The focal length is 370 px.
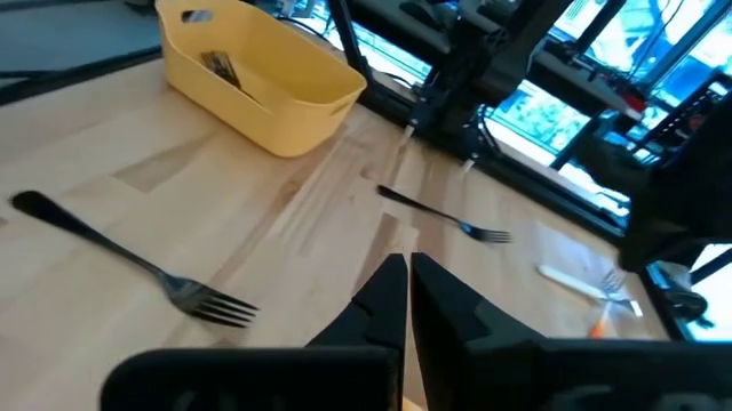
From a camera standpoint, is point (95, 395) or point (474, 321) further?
point (95, 395)

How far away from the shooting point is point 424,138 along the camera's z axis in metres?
0.587

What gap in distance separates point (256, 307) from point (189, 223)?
0.291 feet

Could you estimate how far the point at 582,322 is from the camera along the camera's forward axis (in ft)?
1.377

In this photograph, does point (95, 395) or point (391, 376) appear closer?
point (391, 376)

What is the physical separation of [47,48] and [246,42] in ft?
5.571

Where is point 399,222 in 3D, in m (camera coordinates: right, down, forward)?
(0.030, 0.017, 0.409)

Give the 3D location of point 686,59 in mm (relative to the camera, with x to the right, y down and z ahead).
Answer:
(2484, -1163, 2910)

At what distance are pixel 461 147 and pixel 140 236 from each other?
1.492 ft

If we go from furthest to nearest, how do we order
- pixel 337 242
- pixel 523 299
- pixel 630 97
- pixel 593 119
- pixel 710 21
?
pixel 710 21
pixel 630 97
pixel 593 119
pixel 523 299
pixel 337 242

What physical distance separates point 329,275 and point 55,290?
0.588 ft

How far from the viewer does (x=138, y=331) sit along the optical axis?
220 mm

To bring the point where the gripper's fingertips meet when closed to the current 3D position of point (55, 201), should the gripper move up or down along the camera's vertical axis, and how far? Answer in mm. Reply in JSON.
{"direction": "up", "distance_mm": 22}

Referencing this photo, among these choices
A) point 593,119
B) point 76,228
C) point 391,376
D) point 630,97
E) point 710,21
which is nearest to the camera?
point 391,376

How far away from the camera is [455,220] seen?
1.503 ft

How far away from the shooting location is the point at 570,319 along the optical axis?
0.415m

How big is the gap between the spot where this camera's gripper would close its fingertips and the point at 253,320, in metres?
0.183

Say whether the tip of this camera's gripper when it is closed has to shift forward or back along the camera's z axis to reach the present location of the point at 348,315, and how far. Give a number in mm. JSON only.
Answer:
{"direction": "back", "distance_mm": 42}

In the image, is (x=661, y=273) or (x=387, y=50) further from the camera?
(x=387, y=50)

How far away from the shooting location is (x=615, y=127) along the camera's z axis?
207.7cm

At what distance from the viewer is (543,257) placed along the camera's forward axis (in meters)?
0.488

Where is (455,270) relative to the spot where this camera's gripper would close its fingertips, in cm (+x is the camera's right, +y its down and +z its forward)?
(7.7, 4.8, 28.2)

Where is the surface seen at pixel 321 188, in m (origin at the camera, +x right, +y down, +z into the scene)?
(-0.053, -0.019, 0.391)

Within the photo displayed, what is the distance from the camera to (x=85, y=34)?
1772 millimetres

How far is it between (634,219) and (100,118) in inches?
18.30

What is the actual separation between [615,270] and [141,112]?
2.116 feet

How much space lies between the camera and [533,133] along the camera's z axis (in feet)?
10.251
